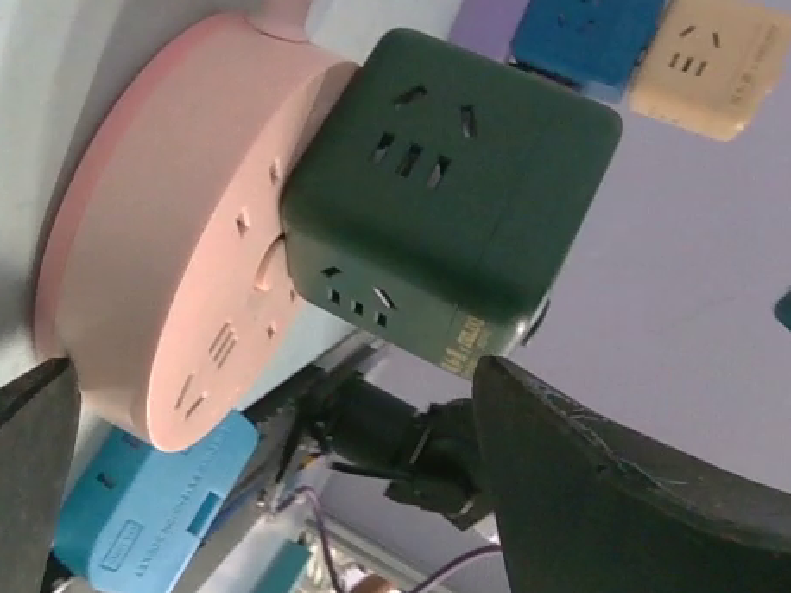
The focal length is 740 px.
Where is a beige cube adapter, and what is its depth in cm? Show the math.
Position in the image: (710, 66)
Endpoints: (651, 41), (774, 86)
Apparent span = sqrt((774 - 651)^2 + (86 - 41)^2) = 131 px
Physical span: about 6.0 cm
Distance from the camera = focal length * physical span / apparent span = 740 * 6.0 / 131 = 33.9 cm
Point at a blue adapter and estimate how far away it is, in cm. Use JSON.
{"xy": [145, 498], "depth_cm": 21.2}
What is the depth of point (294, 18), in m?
0.16
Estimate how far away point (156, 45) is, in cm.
14.1
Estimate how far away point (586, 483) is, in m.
0.10
